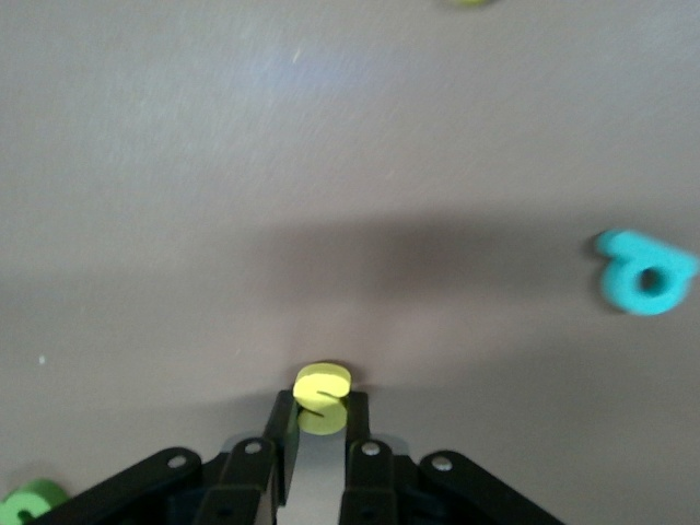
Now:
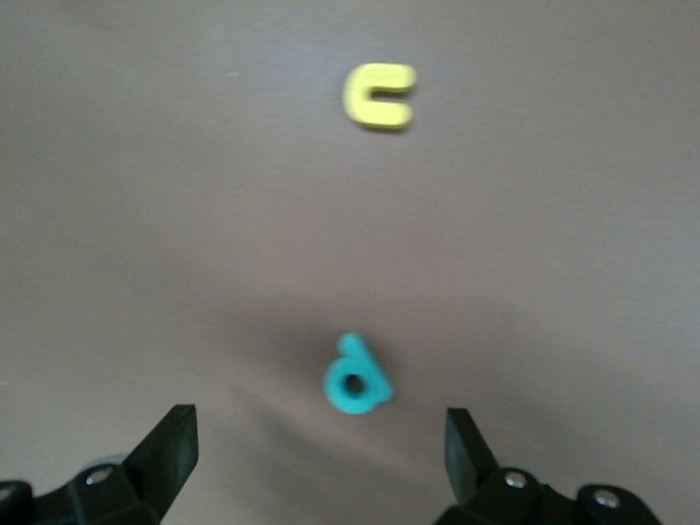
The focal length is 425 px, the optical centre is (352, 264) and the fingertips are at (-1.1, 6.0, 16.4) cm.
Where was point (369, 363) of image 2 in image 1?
[664, 250]
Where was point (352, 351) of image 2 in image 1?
[634, 247]
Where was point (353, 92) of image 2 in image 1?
out of view
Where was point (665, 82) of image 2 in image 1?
out of view
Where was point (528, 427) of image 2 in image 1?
out of view
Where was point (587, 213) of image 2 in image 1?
out of view
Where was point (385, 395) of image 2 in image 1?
[694, 270]
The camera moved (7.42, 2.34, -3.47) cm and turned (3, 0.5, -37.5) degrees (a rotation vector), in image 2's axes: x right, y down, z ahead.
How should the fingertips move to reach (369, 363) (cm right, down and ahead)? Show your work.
In image 1: (664, 250)
Lens distortion: small
With the camera's turn undone = (664, 250) rotated by (-3, -0.5, 37.5) degrees = (599, 464)
Shift in x = 599 - 369 = 230 px
Pixels from centre = 599 - 352 = 247 px
Depth = (focal length * move right - pixels from centre * move ahead) / shift = (425 * 7.42 - 247 * (-3.47)) / 230 = (3153.5 - (-857.09)) / 230 = 4010.59 / 230 = 17.4 cm
Right of the camera = (x - centre x) * depth / focal length = (369 - 352) * 17.4 / 425 = 0.7 cm
Down from the camera = (y - centre y) * depth / focal length = (363 - 264) * 17.4 / 425 = 4.1 cm
From the fingertips = (right, down, depth) - fingertips = (0.7, 4.1, 17.4) - (-1.1, 6.0, 16.4) = (1.8, -1.9, 1.0) cm
Would the fingertips close on that exact spot? maybe
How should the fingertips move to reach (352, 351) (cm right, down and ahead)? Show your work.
In image 1: (634, 247)
Lens distortion: small
With the camera's turn undone = (634, 247) rotated by (-3, -0.5, 37.5) degrees = (577, 443)
Shift in x = 577 - 352 = 225 px
Pixels from centre = 577 - 352 = 225 px
Depth = (focal length * move right - pixels from centre * move ahead) / shift = (425 * 7.42 - 225 * (-3.47)) / 225 = (3153.5 - (-780.75)) / 225 = 3934.25 / 225 = 17.5 cm
Right of the camera = (x - centre x) * depth / focal length = (352 - 352) * 17.5 / 425 = 0.0 cm
Down from the camera = (y - centre y) * depth / focal length = (351 - 264) * 17.5 / 425 = 3.6 cm
From the fingertips = (right, down, depth) - fingertips = (0.0, 3.6, 17.5) - (-1.1, 6.0, 16.4) = (1.1, -2.4, 1.1) cm
Would the fingertips close on that exact spot? no
